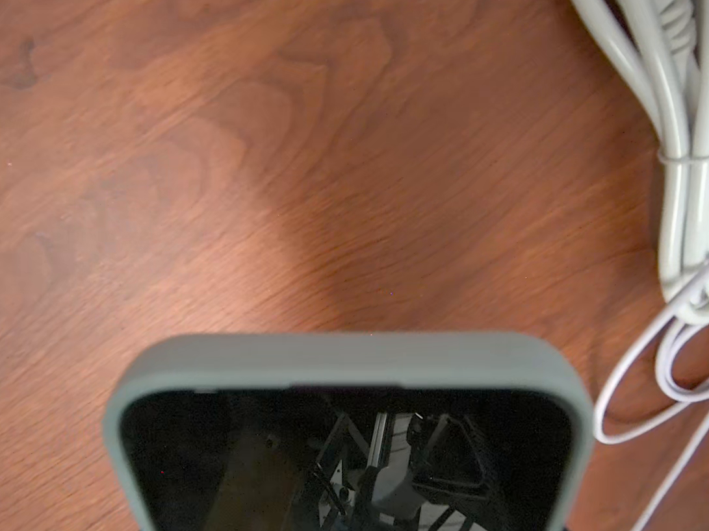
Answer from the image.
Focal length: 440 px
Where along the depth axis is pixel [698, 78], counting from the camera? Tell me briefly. The range from the camera to pixel [698, 78] is 6 in.
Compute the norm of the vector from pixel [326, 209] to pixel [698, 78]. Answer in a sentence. Measured in 3D, the distance from pixel [326, 209] to pixel [698, 78] is 5 in.
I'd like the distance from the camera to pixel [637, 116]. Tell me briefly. Pixel [637, 116] is at a depth of 7 in.
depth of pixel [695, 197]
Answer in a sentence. As far as I can tell, pixel [695, 197] is 6 in from the camera.
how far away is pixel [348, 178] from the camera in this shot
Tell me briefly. Pixel [348, 178] lies at roughly 6 in from the camera.
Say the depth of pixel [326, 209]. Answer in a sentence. In this image, the depth of pixel [326, 209] is roughly 6 in.
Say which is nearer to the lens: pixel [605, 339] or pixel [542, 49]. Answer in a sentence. In this photo, of pixel [605, 339] and pixel [542, 49], the one closer to the camera is pixel [542, 49].
